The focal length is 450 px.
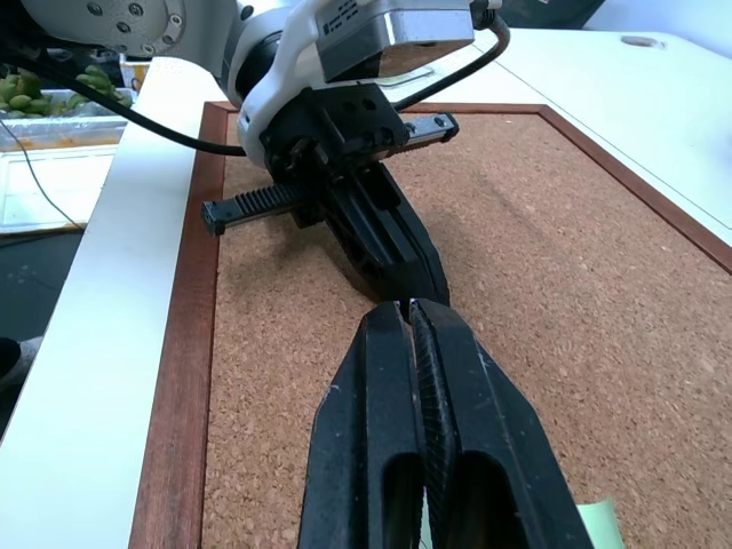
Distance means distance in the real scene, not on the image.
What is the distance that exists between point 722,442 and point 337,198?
6.49 inches

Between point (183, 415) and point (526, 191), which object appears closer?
point (183, 415)

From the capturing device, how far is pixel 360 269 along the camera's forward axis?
18.4cm

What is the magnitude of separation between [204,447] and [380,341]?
91mm

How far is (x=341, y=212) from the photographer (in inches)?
7.13

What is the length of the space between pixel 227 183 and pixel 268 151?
0.270 ft

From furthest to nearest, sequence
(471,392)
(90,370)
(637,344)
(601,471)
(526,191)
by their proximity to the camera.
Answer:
(526,191) → (637,344) → (90,370) → (601,471) → (471,392)

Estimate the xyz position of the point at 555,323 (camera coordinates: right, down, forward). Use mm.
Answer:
(85, 21, 192)

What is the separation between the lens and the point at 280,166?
0.190 m

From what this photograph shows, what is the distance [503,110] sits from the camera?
0.381 meters

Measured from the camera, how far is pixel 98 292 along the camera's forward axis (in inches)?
7.62

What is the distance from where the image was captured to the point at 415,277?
0.574 ft

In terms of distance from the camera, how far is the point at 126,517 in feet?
0.420

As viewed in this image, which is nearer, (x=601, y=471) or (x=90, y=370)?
(x=601, y=471)

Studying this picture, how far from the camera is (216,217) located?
171 mm

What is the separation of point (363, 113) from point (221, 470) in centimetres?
13.6

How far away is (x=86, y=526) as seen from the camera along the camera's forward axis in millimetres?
127

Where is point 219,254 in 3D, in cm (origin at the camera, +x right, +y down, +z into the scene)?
(-6.6, -1.0, 21.0)

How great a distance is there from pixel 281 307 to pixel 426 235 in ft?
0.218

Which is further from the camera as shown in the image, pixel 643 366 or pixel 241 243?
pixel 241 243

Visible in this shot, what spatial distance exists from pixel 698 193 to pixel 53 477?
0.412 m

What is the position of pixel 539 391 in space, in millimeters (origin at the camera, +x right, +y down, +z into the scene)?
(67, 43, 165)

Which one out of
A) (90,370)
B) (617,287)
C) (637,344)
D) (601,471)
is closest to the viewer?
(601,471)
